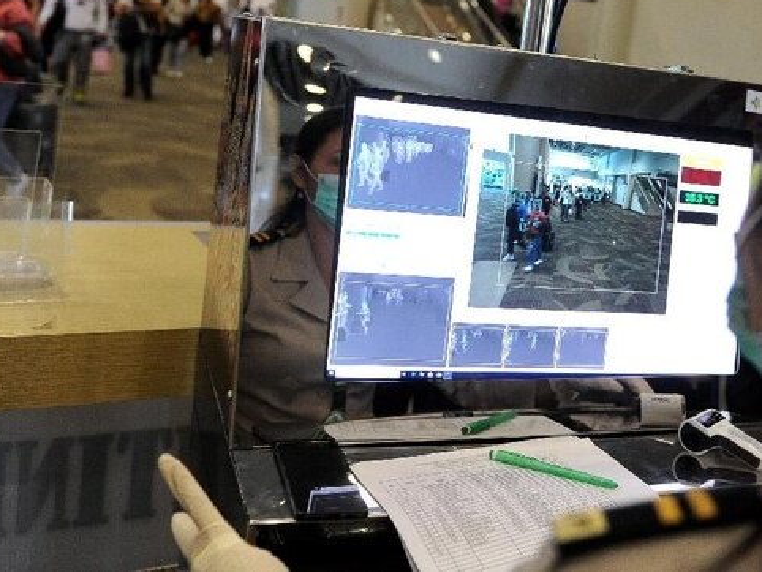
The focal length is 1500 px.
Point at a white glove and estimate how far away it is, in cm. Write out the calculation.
Pixel: (209, 528)
Edge pixels: (158, 459), (247, 571)
Span in pixels = √((247 − 158)² + (571 − 459)²) = 143 px
True span ≈ 12.8 cm
Distance from the camera = focal length × true span / span in pixels = 1500 × 12.8 / 143 = 134.3 cm
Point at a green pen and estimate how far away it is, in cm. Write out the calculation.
Pixel: (549, 468)
Edge pixels: (489, 452), (617, 485)
Span in pixels = √((617 − 489)² + (485 − 452)²) = 132 px
True span ≈ 13.8 cm
Distance from the camera = focal length × true span / span in pixels = 1500 × 13.8 / 132 = 156.8 cm
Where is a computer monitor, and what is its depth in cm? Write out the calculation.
Pixel: (522, 301)
Edge pixels: (339, 240), (734, 247)
Span in pixels = √((734 − 339)² + (247 − 240)²) = 395 px
True span ≈ 42.7 cm
Distance from the camera = focal length × true span / span in pixels = 1500 × 42.7 / 395 = 162.2 cm
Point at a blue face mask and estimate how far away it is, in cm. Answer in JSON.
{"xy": [742, 319], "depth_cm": 118.2}
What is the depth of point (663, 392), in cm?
175.2
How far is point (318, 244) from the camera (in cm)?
156.8
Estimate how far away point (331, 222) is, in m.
1.56
